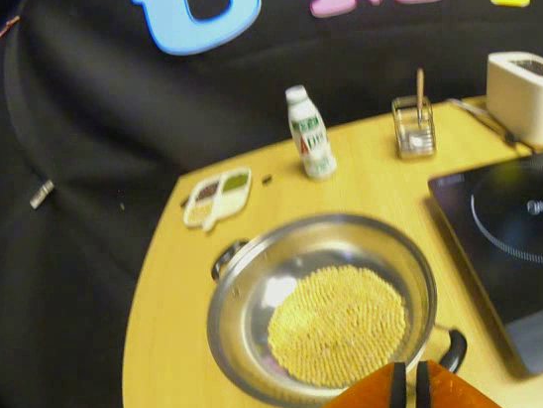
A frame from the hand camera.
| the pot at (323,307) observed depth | 0.373 metres |
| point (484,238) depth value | 0.303 metres |
